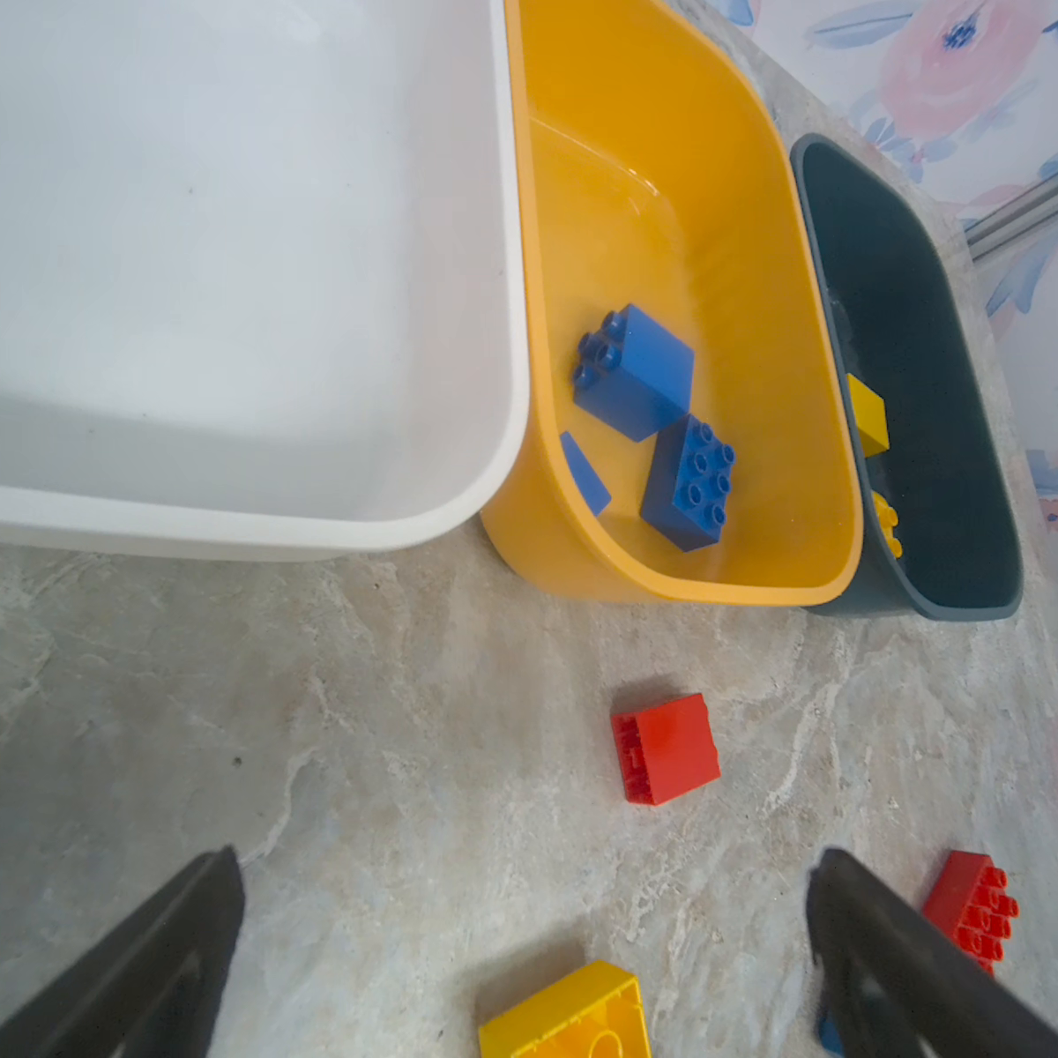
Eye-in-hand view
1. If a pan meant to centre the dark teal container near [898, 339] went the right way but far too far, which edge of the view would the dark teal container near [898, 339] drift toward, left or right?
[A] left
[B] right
[A] left
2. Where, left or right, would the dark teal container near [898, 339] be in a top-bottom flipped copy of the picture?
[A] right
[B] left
[A] right
